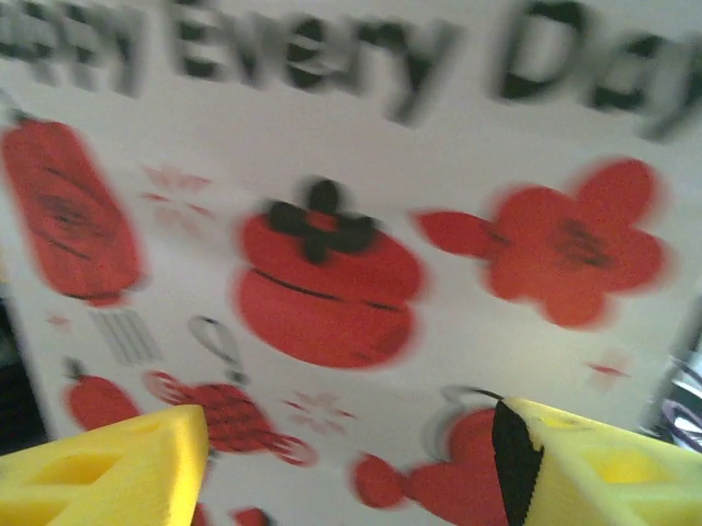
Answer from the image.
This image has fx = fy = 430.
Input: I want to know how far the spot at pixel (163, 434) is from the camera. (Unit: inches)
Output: 3.0
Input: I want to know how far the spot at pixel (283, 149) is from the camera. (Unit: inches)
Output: 4.2
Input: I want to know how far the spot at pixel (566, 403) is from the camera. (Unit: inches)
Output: 4.8
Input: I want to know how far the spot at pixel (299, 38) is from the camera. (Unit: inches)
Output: 3.9
